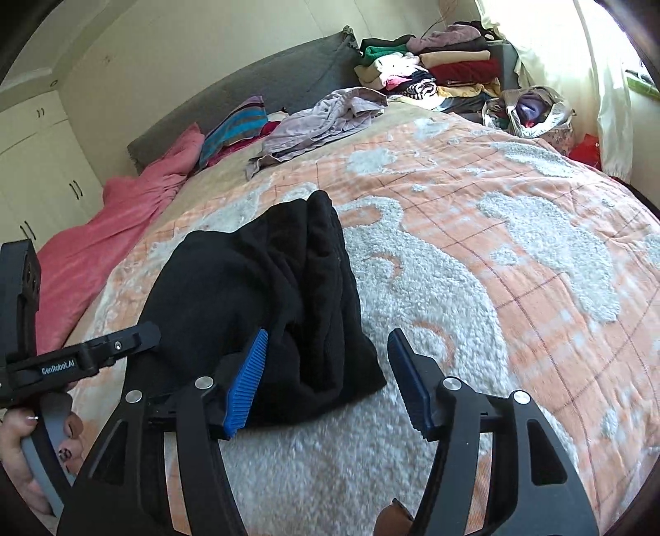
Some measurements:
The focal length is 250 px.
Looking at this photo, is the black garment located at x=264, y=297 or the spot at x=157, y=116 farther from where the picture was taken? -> spot at x=157, y=116
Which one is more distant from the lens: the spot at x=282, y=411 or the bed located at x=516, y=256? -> bed located at x=516, y=256
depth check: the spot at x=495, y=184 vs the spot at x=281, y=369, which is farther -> spot at x=495, y=184
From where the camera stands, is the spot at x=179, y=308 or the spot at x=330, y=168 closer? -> spot at x=179, y=308
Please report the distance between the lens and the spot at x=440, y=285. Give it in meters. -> 0.164
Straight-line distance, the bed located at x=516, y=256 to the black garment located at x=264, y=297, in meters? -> 0.187
